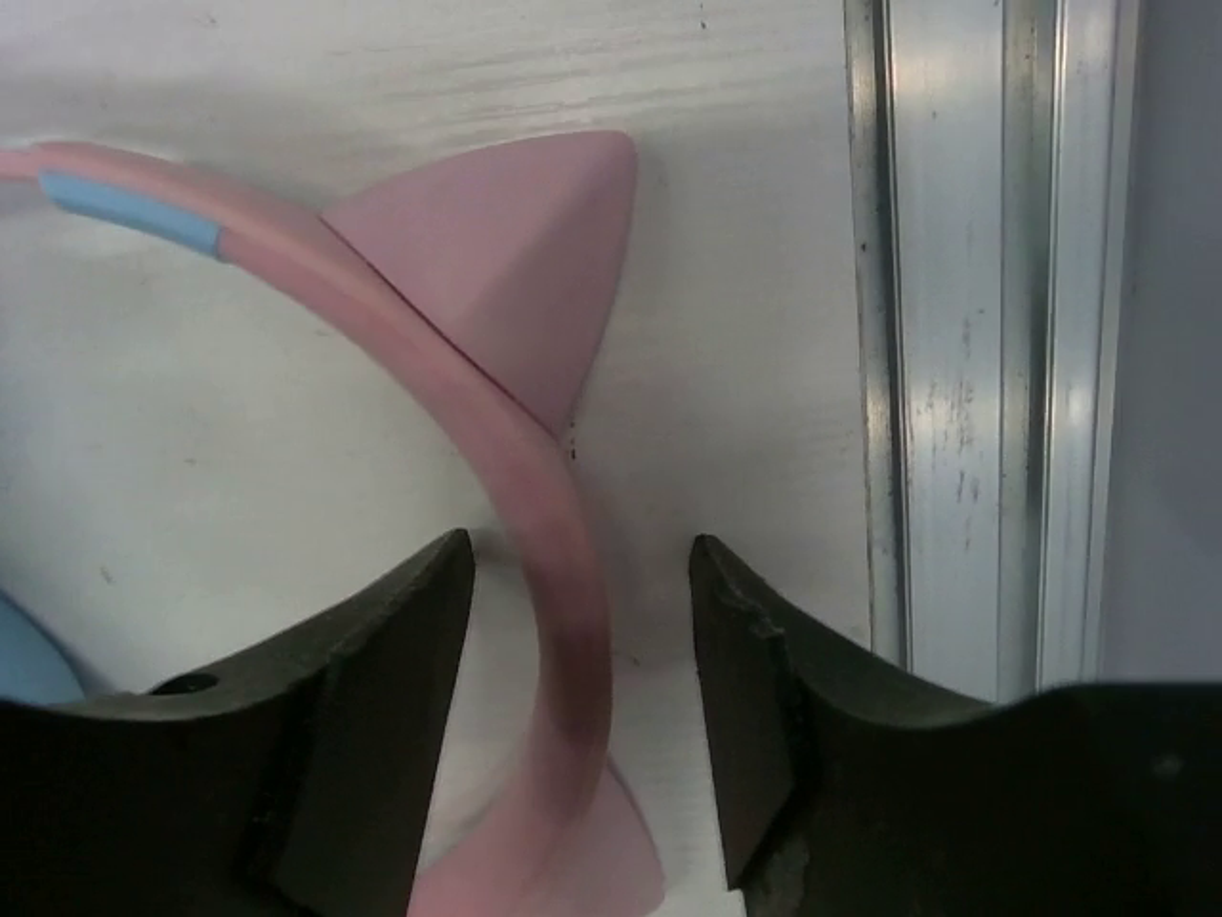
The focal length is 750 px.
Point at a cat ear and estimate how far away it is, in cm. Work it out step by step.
Position in the image: (527, 247)
Edges: (439, 333), (629, 139)
Size in pixels = sqrt((629 - 439)^2 + (333 - 139)^2) = 272 px
Real size: about 4.4 cm
Distance from the camera = focal length * real size / size in pixels = 750 * 4.4 / 272 = 12.1 cm
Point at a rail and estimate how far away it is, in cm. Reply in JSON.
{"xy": [972, 323], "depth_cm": 13.5}
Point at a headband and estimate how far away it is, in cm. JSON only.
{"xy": [552, 556], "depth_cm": 13.1}
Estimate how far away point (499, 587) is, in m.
0.15
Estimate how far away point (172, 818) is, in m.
0.05
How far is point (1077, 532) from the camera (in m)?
0.15
